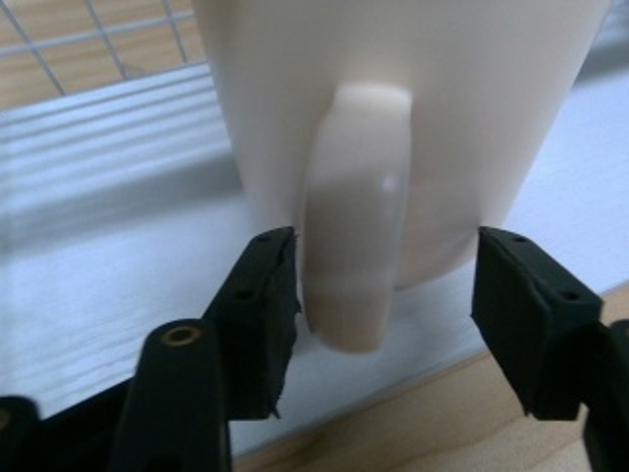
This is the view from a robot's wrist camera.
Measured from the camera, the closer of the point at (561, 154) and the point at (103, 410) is the point at (103, 410).
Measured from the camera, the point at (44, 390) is 11.9 cm away.
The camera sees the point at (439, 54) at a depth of 8.1 cm.
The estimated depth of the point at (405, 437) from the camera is 12.0 cm.
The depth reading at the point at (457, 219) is 9.8 cm.
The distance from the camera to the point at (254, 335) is 6.9 cm.
